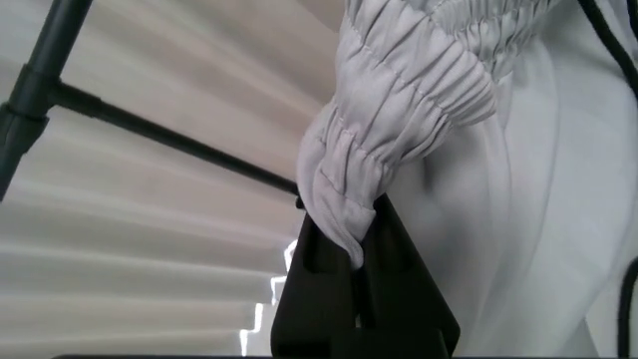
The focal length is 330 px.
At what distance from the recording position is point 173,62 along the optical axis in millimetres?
928

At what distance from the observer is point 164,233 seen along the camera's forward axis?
45.58 inches

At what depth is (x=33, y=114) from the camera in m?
0.316

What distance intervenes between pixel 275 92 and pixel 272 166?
286 millimetres

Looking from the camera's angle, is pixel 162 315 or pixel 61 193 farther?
pixel 162 315

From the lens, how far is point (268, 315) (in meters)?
1.648

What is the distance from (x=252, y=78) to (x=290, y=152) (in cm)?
32.4

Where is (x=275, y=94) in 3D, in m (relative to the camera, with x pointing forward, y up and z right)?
(1.149, 0.306, -0.153)

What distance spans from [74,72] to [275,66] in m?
0.566

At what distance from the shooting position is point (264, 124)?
1.182 metres

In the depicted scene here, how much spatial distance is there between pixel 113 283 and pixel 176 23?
35.04 inches

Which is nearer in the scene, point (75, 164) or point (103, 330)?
point (75, 164)

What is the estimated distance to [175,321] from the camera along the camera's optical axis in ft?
4.420

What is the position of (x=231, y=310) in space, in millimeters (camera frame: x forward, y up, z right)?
(1506, -611, -407)

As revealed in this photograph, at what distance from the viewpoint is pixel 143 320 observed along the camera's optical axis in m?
1.251

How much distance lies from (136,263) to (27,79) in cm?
98.8

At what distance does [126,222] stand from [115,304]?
33.8cm

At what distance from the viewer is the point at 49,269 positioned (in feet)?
3.212

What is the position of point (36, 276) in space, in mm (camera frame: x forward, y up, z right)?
(968, -294, -860)

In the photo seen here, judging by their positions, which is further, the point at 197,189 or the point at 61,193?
the point at 197,189

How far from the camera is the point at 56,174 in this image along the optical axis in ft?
2.870
